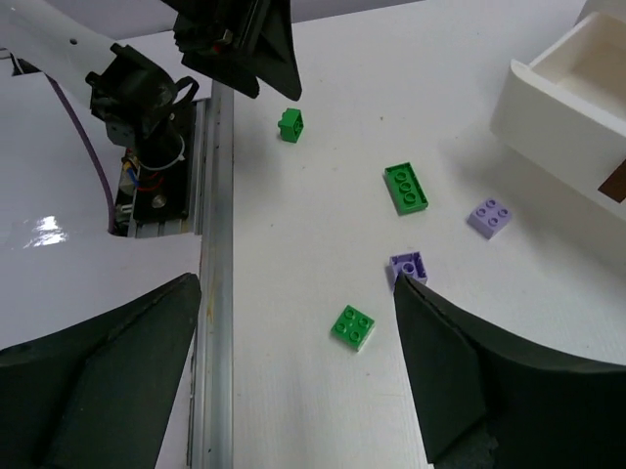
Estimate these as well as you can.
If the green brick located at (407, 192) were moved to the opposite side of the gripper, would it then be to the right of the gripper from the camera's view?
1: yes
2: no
2
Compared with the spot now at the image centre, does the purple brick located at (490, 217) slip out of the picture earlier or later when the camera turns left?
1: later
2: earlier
2
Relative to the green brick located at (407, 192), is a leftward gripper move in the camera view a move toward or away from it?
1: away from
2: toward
1
